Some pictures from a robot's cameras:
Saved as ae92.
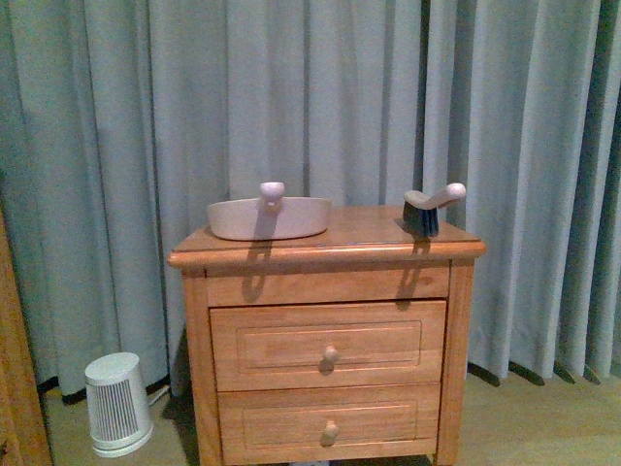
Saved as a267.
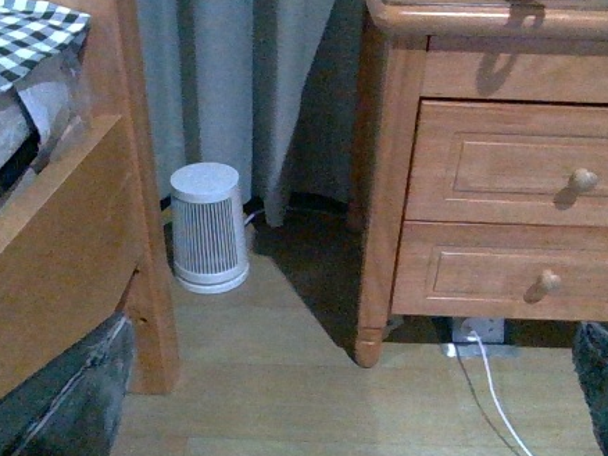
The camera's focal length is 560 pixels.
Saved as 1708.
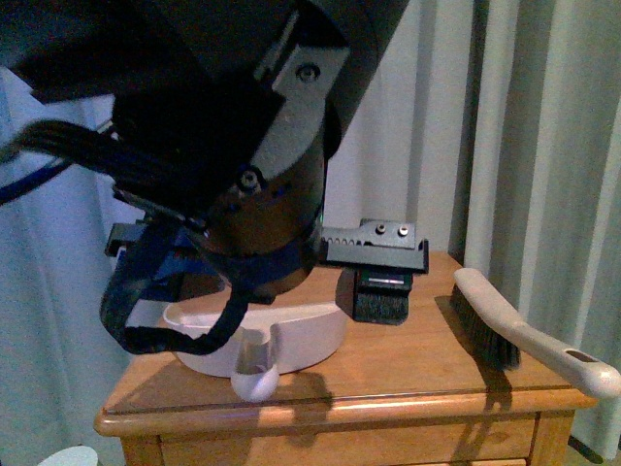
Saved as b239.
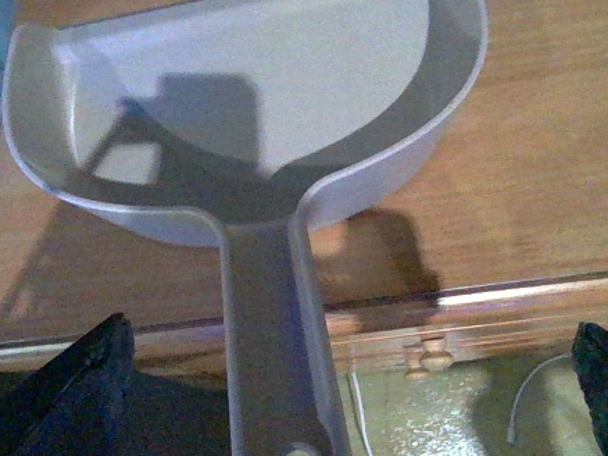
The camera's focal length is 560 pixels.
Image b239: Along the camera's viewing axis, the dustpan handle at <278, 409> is 161mm out.
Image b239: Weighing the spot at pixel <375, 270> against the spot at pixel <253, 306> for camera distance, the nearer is the spot at pixel <253, 306>.
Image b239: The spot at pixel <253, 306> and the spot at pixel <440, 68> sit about 163mm from each other.
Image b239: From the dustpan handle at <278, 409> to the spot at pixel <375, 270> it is 103mm.
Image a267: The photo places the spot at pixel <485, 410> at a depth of 755mm.
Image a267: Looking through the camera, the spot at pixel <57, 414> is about 76mm away.
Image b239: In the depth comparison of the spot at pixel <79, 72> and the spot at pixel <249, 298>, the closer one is the spot at pixel <249, 298>.
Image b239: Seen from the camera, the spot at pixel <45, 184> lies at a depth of 217mm.
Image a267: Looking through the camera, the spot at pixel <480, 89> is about 569mm away.
